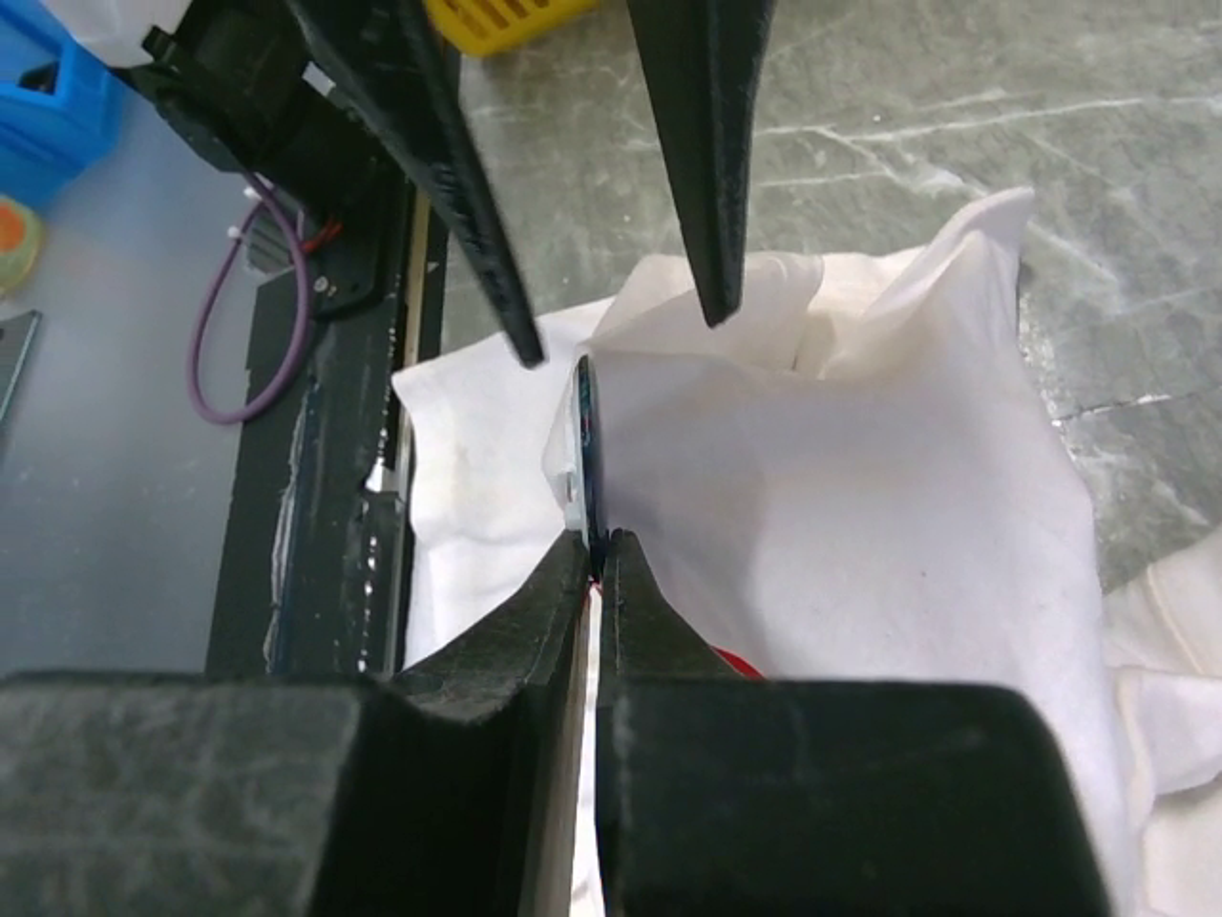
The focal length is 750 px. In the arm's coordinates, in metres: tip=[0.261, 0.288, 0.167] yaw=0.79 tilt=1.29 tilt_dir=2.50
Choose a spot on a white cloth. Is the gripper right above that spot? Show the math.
White cloth: pixel (842, 478)
Spot straight below the gripper: (796, 644)
Error right in the picture ~ 0.043 m
Error up in the picture ~ 0.019 m
Picture right, in the arm's axes = (cos(yaw), sin(yaw)) = (cos(0.79), sin(0.79)) = (0.704, 0.710)
Picture up, in the arm's axes = (-sin(yaw), cos(yaw)) = (-0.710, 0.704)
Move = error right * picture right + error up * picture up = 0.043 * (0.704, 0.710) + 0.019 * (-0.710, 0.704) = (0.017, 0.044) m
Goal = tip + move = (0.261, 0.288) + (0.017, 0.044) = (0.278, 0.332) m
Distance to move = sqrt(0.017**2 + 0.044**2) = 0.047 m
Lined up (within 0.02 m)? 0.047 >= 0.02, so no
